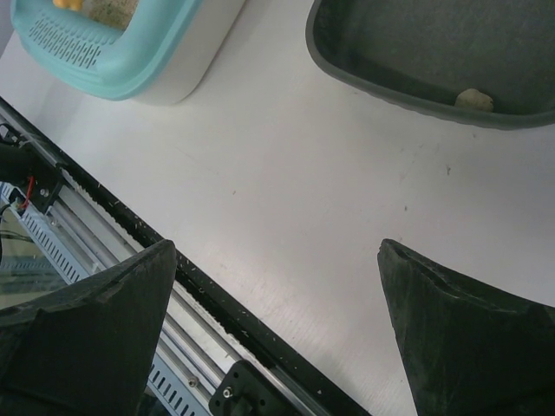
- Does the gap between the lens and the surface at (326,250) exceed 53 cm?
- no
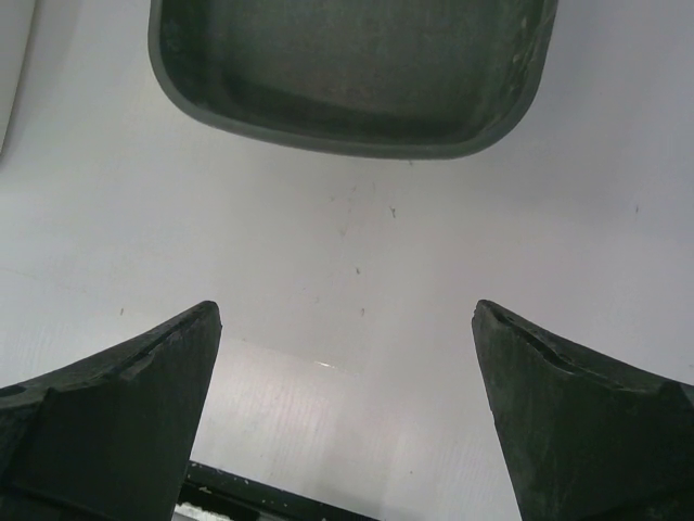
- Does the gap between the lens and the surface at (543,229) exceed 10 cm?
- yes
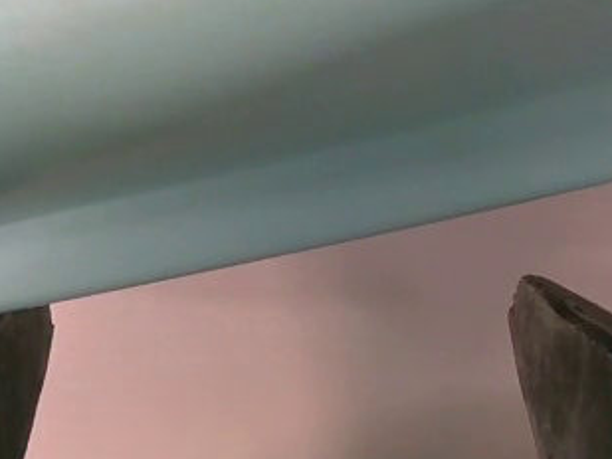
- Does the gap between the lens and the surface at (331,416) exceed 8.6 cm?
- yes
